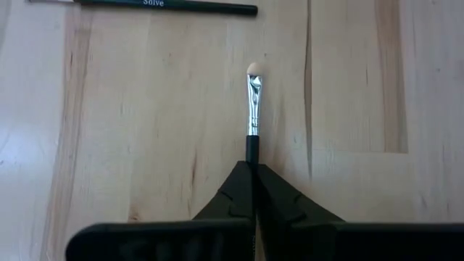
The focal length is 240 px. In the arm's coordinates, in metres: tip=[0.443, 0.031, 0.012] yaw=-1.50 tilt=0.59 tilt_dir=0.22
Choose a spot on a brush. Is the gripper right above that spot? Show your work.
Brush: at (253, 109)
Going straight down, the gripper lands at: (255, 173)
Offset right in the picture ≈ 0.000 m
Offset up in the picture ≈ 0.031 m
Picture right, in the arm's axes = (cos(yaw), sin(yaw)) = (cos(-1.50), sin(-1.50)) = (0.071, -0.997)
Picture up, in the arm's axes = (-sin(yaw), cos(yaw)) = (0.997, 0.071)
Move = offset right × picture right + offset up × picture up = 0.000 × (0.071, -0.997) + 0.031 × (0.997, 0.071) = (0.031, 0.002) m
Goal = tip + move = (0.443, 0.031) + (0.031, 0.002) = (0.474, 0.033) m
Distance to move = √(0.031² + 0.002²) = 0.031 m
Lined up (within 0.02 m)? 0.031 ≥ 0.02, so no
